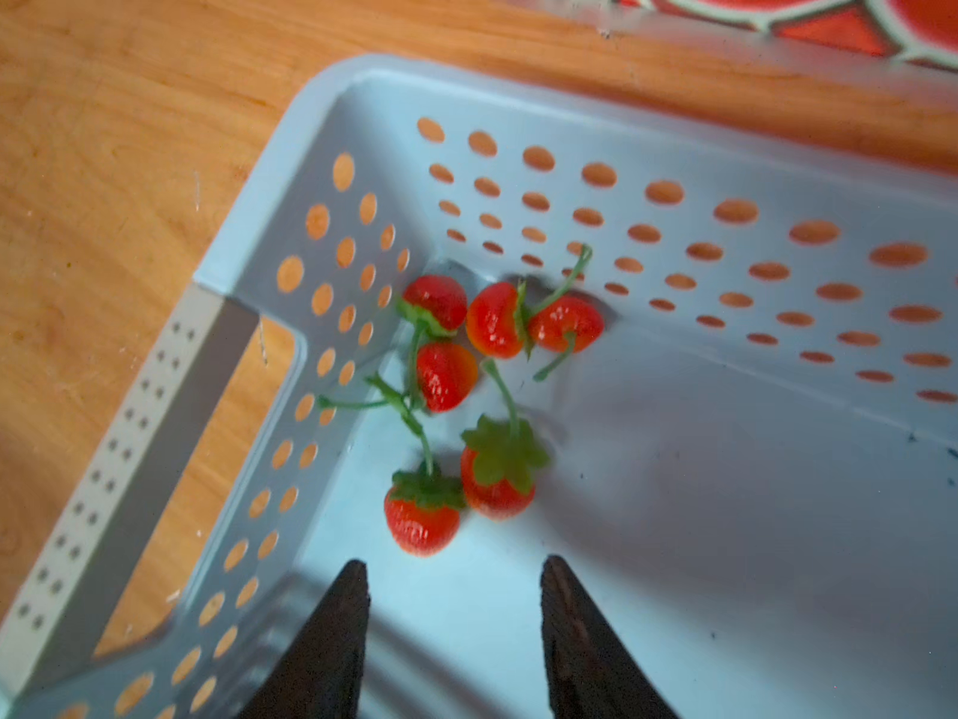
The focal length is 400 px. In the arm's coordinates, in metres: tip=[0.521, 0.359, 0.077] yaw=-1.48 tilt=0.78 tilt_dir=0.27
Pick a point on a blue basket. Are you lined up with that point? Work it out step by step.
Blue basket: pixel (764, 262)
Where the gripper would land, going straight down: (484, 550)
Gap right in the image ~ 0.078 m
Gap up in the image ~ 0.070 m
Image right, in the arm's axes = (cos(yaw), sin(yaw)) = (cos(-1.48), sin(-1.48)) = (0.091, -0.996)
Image up, in the arm's axes = (-sin(yaw), cos(yaw)) = (0.996, 0.091)
Move = gap right * image right + gap up * image up = 0.078 * (0.091, -0.996) + 0.070 * (0.996, 0.091) = (0.077, -0.071) m
Goal = tip + move = (0.521, 0.359) + (0.077, -0.071) = (0.598, 0.288) m
Length of the move = sqrt(0.077**2 + (-0.071)**2) = 0.105 m
Lined up (within 0.02 m)? 0.105 >= 0.02, so no
